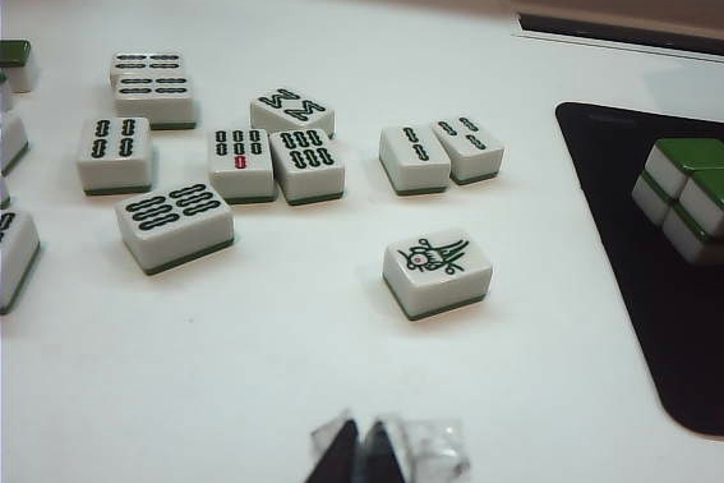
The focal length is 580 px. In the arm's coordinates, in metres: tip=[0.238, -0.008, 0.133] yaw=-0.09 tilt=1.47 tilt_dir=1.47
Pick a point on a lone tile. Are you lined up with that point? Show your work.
Lone tile: pixel (437, 270)
Where the gripper would land if lowered vertically: below the picture
Gap right in the picture ≈ 0.025 m
Gap up in the picture ≈ 0.147 m
Picture right, in the arm's axes = (cos(yaw), sin(yaw)) = (cos(-0.09), sin(-0.09)) = (0.996, -0.090)
Picture up, in the arm's axes = (-sin(yaw), cos(yaw)) = (0.090, 0.996)
Move = gap right · picture right + gap up · picture up = 0.025 · (0.996, -0.090) + 0.147 · (0.090, 0.996) = (0.038, 0.144) m
Goal = tip + move = (0.238, -0.008) + (0.038, 0.144) = (0.276, 0.136) m
Distance to move = √(0.038² + 0.144²) = 0.149 m
Lined up (within 0.02 m)? 0.149 ≥ 0.02, so no
